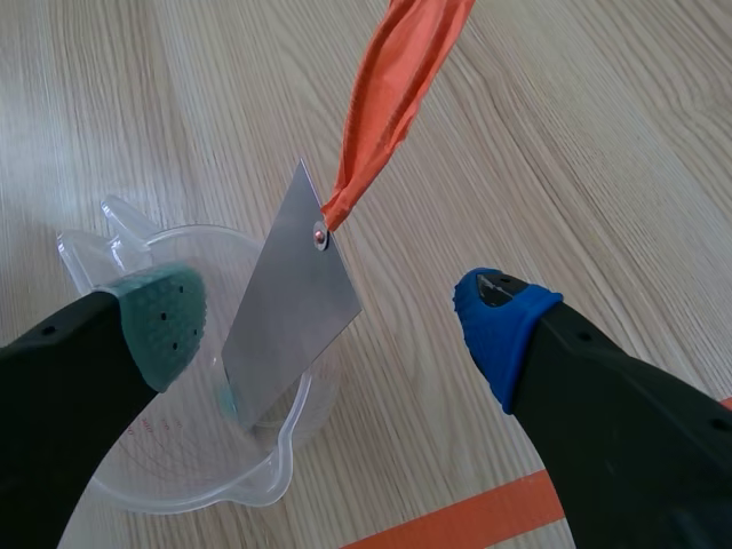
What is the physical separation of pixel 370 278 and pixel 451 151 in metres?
0.088

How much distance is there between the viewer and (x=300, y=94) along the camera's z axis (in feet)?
0.943

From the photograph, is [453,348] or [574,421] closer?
[574,421]

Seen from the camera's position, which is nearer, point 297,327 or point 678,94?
point 297,327

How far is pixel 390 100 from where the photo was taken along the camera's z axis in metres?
0.079

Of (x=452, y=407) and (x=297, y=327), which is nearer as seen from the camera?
(x=297, y=327)

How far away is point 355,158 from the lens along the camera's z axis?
0.309 ft

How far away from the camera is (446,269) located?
0.778 feet

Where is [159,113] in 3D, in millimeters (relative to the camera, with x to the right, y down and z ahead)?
(-144, -107, 299)

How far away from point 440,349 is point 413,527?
8.2 cm

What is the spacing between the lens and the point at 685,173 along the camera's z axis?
0.769ft

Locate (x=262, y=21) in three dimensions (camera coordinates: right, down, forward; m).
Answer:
(-0.078, -0.177, 0.312)

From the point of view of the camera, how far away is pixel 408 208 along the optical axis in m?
0.251

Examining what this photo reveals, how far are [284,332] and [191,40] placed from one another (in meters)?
0.271

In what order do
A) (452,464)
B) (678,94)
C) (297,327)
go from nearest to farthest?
1. (297,327)
2. (452,464)
3. (678,94)

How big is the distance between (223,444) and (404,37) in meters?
0.213

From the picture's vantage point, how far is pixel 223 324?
0.802 feet

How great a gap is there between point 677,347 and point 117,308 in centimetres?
23.0

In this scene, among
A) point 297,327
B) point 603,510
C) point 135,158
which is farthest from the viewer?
point 135,158

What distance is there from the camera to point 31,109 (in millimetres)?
318

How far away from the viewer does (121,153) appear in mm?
293

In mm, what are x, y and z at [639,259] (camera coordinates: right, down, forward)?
(135, -7, 224)

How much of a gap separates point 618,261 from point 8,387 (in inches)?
9.46
